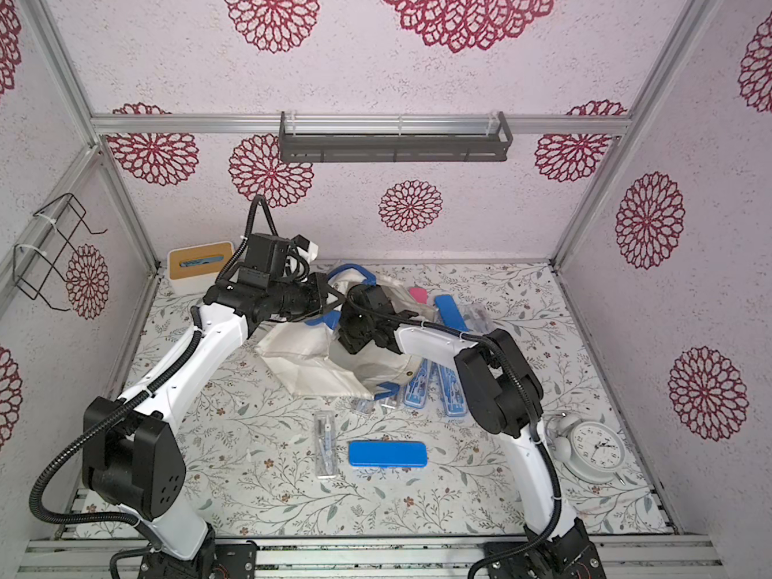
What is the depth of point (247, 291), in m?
0.60
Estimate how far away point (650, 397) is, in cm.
92.7
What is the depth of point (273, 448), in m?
0.90
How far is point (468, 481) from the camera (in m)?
0.86
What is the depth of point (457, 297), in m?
1.16
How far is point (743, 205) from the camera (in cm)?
71.8
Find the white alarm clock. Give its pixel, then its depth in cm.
(599, 458), 84.3 cm
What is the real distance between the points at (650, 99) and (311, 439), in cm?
100.1
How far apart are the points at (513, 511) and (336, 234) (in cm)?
79.1
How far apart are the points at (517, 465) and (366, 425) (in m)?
0.36
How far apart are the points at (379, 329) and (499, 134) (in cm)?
51.9
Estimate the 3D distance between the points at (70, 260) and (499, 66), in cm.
98.1
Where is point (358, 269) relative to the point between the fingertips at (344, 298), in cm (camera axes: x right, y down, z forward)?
2.9, -5.8, 4.9
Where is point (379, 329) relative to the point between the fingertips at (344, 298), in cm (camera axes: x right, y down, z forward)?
6.9, 6.0, 1.1
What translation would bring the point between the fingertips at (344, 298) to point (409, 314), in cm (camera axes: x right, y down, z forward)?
12.4, 3.0, 0.2
